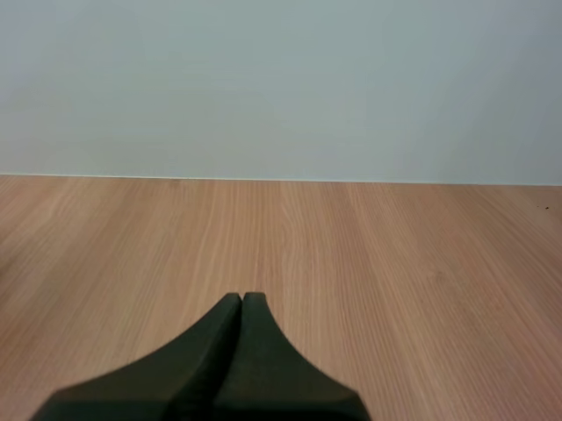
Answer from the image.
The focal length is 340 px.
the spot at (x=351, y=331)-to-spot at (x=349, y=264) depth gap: 5.9 cm
